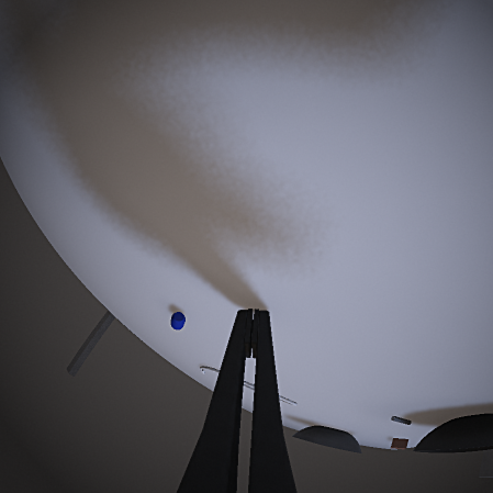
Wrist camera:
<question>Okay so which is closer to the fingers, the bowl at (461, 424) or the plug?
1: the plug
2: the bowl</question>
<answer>1: the plug</answer>
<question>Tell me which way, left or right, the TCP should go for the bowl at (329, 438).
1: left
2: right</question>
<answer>2: right</answer>
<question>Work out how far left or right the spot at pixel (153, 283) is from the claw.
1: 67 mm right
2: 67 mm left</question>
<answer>2: 67 mm left</answer>
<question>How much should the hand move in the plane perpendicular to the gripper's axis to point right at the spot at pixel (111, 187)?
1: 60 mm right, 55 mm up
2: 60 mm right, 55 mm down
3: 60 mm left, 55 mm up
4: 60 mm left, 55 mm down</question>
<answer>3: 60 mm left, 55 mm up</answer>
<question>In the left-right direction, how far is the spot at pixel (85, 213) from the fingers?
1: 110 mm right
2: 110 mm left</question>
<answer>2: 110 mm left</answer>
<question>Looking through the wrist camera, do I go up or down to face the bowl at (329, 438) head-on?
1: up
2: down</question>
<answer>2: down</answer>
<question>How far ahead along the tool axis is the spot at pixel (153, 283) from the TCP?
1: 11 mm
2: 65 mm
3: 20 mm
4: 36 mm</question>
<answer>4: 36 mm</answer>
